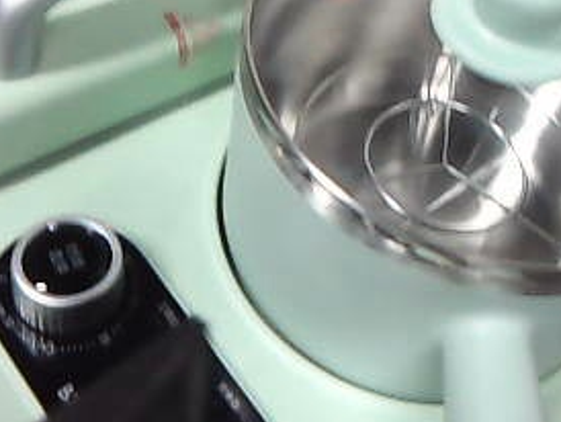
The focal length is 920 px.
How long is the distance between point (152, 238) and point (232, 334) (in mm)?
45

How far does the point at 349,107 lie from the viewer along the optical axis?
328mm

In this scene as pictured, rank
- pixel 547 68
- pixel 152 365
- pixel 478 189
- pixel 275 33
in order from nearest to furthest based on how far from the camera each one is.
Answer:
pixel 152 365 → pixel 547 68 → pixel 275 33 → pixel 478 189

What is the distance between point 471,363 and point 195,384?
148 mm

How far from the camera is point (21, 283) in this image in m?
0.294

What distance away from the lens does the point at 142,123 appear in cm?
35.4

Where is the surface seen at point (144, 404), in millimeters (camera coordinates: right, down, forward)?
(-14, 20, 101)

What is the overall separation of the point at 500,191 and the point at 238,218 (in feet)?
0.302

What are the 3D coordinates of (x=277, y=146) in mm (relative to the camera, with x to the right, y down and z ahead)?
(-1, -18, 254)

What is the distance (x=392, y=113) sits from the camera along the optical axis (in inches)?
12.71

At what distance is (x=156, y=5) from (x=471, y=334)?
0.168m

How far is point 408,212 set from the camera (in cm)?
31.1

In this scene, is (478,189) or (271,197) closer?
(271,197)

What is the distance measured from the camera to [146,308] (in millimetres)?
314

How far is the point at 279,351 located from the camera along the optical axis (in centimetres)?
31.4

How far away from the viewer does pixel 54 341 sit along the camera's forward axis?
30.3 cm

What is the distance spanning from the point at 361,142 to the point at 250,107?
0.073 meters

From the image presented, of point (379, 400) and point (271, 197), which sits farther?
point (379, 400)

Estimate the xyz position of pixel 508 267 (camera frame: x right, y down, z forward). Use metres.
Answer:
(0.060, 0.015, 0.241)

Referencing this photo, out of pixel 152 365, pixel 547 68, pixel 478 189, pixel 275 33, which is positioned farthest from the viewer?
pixel 478 189

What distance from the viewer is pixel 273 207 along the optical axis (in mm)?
271

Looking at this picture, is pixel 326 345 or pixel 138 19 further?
pixel 138 19

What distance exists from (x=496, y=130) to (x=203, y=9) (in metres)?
0.118
